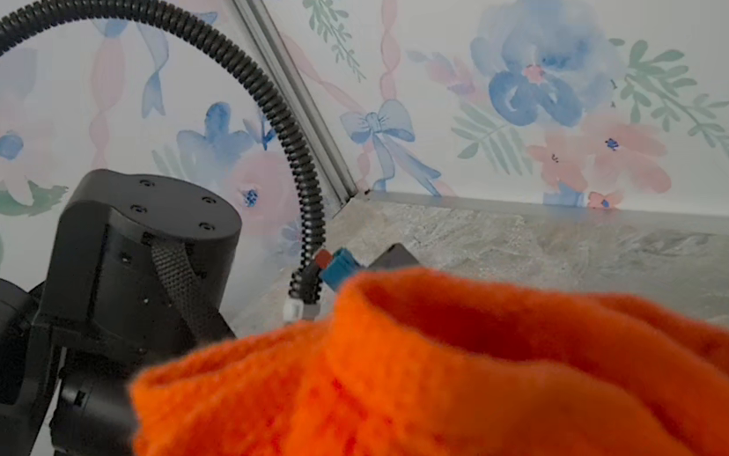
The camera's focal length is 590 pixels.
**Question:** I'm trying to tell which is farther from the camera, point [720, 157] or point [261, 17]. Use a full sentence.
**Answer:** Between point [720, 157] and point [261, 17], the object deeper in the scene is point [261, 17].

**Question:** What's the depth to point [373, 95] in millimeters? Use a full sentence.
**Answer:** Point [373, 95] is at a depth of 794 mm.

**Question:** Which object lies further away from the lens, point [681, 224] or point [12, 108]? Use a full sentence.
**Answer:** Between point [681, 224] and point [12, 108], the more distant from the lens is point [12, 108].

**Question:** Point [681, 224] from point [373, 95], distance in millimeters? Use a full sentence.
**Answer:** The vector from point [681, 224] to point [373, 95] has a length of 398 mm.

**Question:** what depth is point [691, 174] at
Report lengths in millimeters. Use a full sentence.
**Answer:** The estimated depth of point [691, 174] from the camera is 562 mm.

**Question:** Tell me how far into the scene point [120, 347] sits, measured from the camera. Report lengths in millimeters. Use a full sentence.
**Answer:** The z-distance from the camera to point [120, 347] is 222 mm.

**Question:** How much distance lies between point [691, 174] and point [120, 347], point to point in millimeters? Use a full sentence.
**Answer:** The straight-line distance between point [691, 174] and point [120, 347] is 525 mm.

